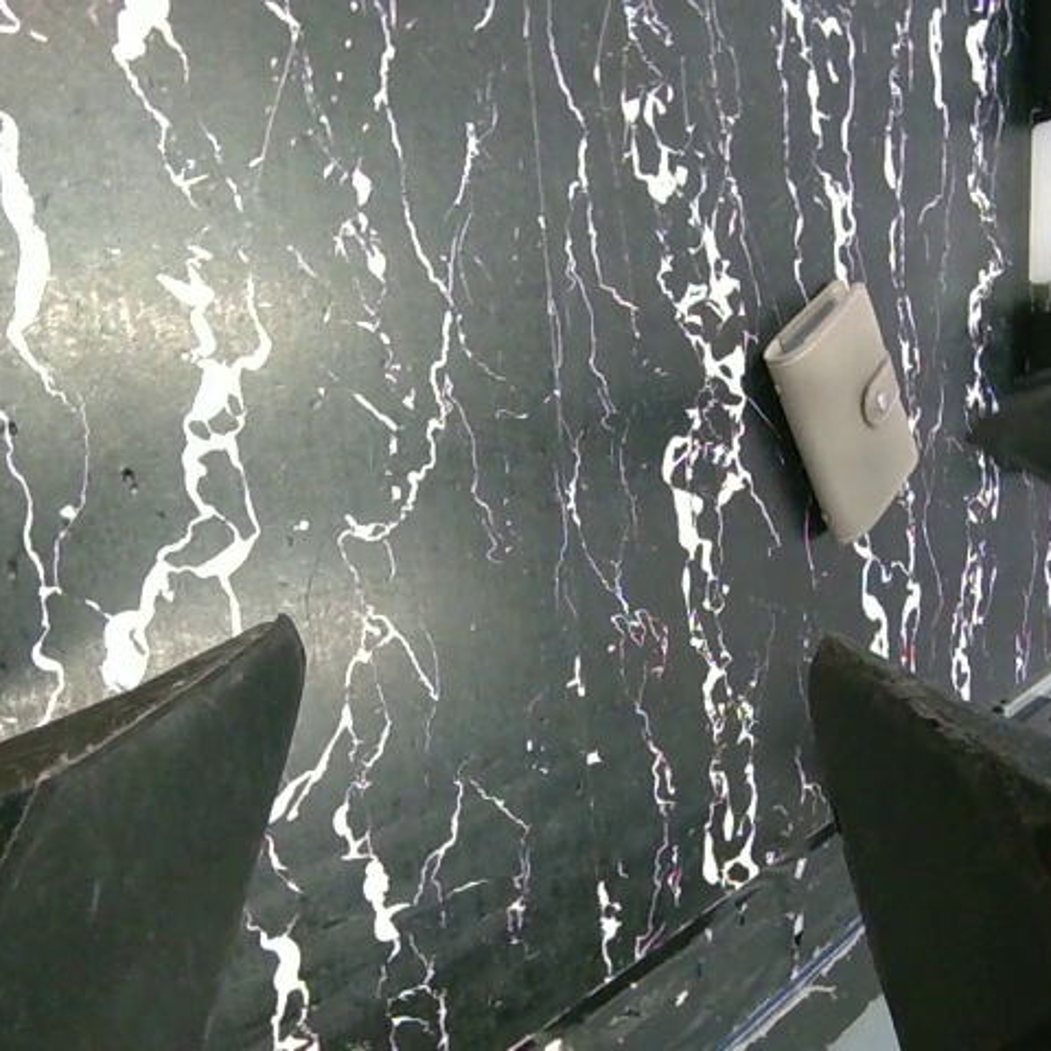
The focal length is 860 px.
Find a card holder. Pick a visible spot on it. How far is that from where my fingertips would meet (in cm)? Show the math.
Where the fingertips would meet: at (549, 641), depth ≈ 14.9 cm
Card holder: at (830, 366), depth ≈ 38.6 cm
Ahead = object depth - fingertip depth = 38.6 - 14.9 = 23.7 cm
Right of the fingertips ≈ 12.4 cm
Down from the fingertips ≈ -9.3 cm
Straight-line distance = √(ahead² + right² + down²) = √(23.7² + 12.4² + (-9.3)²) = 28.3 cm
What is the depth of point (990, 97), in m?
0.52
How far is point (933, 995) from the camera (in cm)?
9.7
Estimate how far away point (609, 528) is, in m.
0.33
